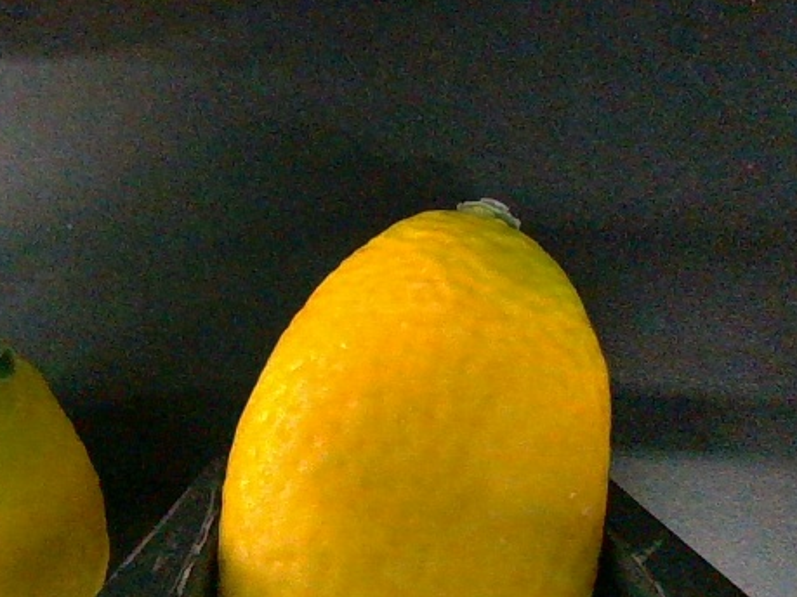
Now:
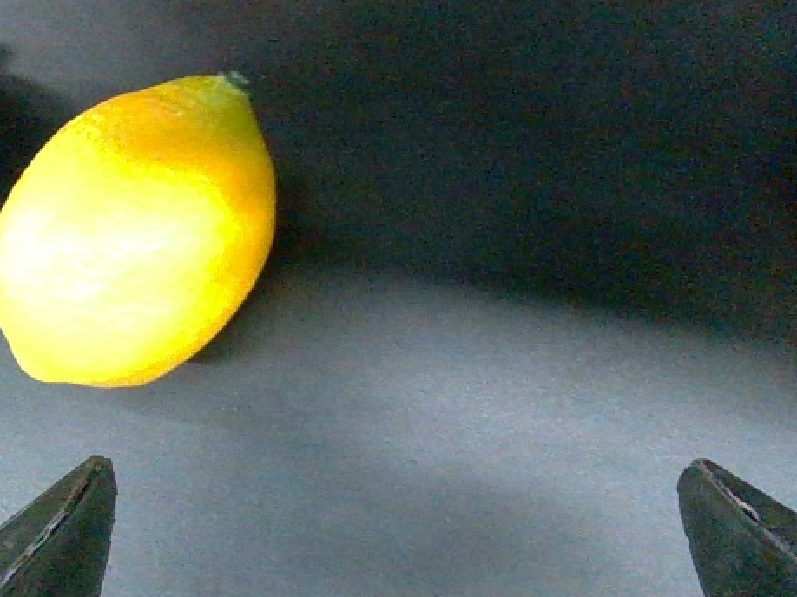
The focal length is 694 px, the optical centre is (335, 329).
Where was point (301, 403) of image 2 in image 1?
out of view
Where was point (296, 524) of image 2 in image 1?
out of view
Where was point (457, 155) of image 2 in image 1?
hidden
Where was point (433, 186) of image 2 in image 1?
hidden
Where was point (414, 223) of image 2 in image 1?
hidden
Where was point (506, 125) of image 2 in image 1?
hidden
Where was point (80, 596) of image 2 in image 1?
on the gripper
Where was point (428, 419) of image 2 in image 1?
out of view
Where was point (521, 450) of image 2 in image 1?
out of view
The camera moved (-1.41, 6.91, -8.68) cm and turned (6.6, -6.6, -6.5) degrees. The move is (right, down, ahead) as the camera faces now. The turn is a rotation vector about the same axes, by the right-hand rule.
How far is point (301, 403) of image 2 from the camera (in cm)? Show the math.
Same point in image 1: out of view, so can't triangulate
Depth by eye ~ 19.6 cm
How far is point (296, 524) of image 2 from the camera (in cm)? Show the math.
Same point in image 1: out of view, so can't triangulate
Depth by eye ~ 19.1 cm
